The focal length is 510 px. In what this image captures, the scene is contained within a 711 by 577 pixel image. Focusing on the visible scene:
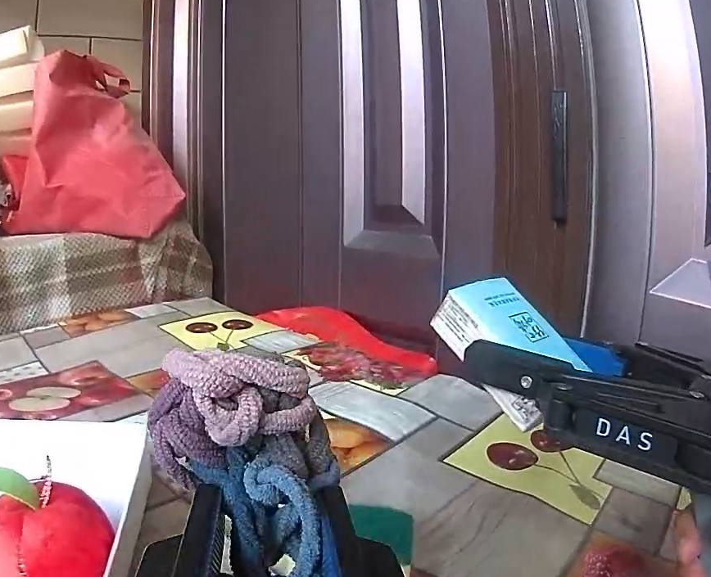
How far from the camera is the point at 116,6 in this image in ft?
3.265

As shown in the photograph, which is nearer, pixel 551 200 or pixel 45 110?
pixel 551 200

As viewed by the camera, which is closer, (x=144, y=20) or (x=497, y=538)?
(x=497, y=538)

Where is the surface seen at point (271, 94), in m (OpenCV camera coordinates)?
(-0.145, -0.376, 0.911)

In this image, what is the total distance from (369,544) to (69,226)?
0.767 metres

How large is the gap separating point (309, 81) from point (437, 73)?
30.0cm

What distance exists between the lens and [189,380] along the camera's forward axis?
0.105 m

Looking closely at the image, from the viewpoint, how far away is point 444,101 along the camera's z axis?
2.434 ft

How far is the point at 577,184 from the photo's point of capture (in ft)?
1.624

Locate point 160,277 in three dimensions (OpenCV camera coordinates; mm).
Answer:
(-311, -25, 771)

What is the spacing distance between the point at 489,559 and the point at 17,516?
0.236 meters

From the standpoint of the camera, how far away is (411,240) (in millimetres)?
824

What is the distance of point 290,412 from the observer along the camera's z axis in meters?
0.107

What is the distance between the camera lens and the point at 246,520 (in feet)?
0.329

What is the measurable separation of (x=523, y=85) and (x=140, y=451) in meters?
0.520

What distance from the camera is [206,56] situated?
0.856 m

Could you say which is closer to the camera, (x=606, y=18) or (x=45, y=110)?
(x=606, y=18)
